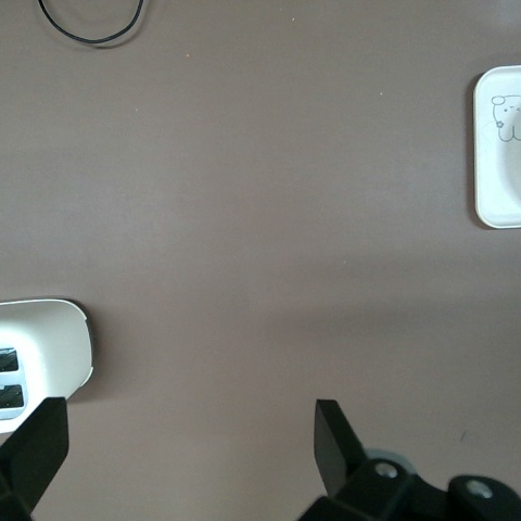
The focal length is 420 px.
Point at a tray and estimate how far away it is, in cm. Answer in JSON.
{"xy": [496, 183], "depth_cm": 59.0}
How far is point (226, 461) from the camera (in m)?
0.63
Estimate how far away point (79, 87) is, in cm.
59.4
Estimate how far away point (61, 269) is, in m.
0.61
